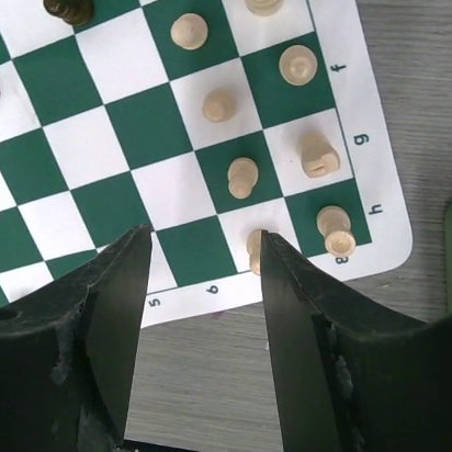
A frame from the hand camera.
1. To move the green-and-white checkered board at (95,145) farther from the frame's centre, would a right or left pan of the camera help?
right
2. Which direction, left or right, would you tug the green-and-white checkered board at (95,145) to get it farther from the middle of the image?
left
